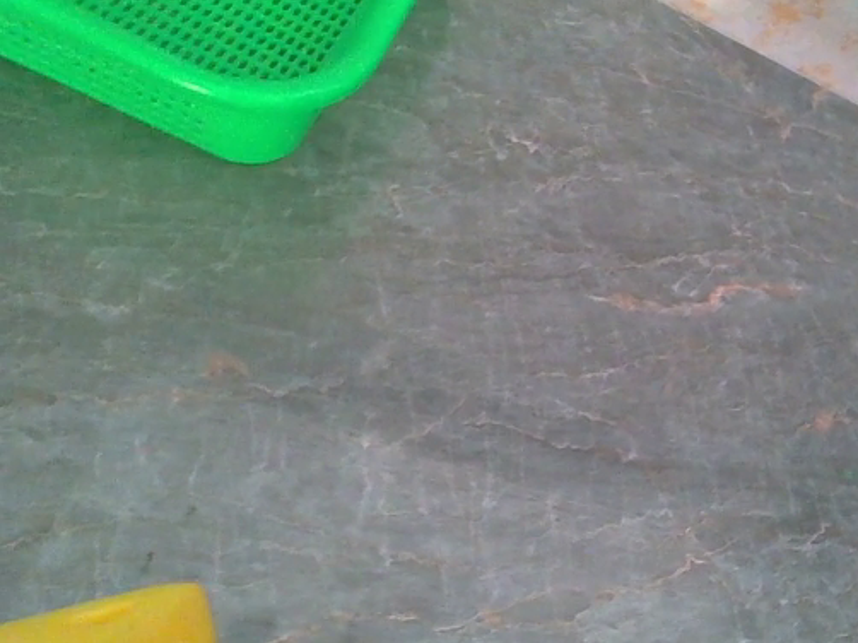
**how much further does the gripper need to advance to be level with the green basket near <223, 41>
(Unit: centimetres) Round it. Leave out the unit.**
36

**How far left/right must the TCP travel to sit in line with the green basket near <223, 41>? (Unit: centimetres) Round it.**
left by 19

**For alignment with the green basket near <223, 41>, how much vertical motion in the tool frame does the gripper need? (Unit: centimetres) Round it.**
up by 6

